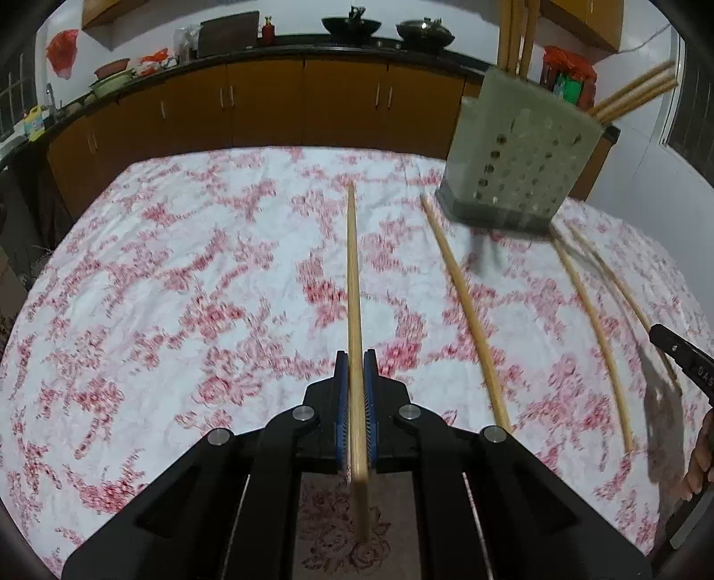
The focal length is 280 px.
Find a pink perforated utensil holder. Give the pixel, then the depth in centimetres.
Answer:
There isn't a pink perforated utensil holder in this view.
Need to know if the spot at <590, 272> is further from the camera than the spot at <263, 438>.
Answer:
yes
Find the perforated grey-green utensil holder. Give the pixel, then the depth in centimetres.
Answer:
<522, 164>, 18.2 cm
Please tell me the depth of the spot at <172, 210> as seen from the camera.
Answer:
roughly 20.9 cm
